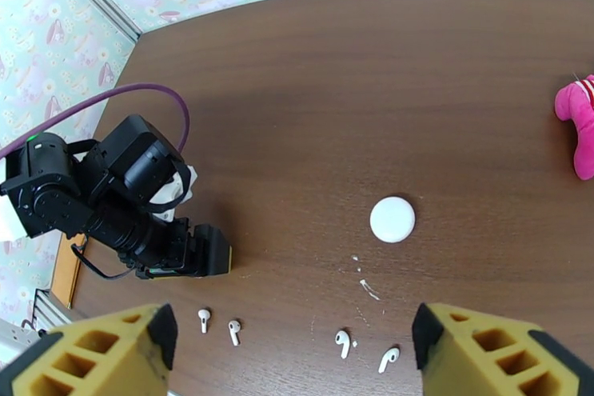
Measure how far the pink plush toy is from the gripper's fingertips. Use cm. No need to be exact.
Answer: roughly 37 cm
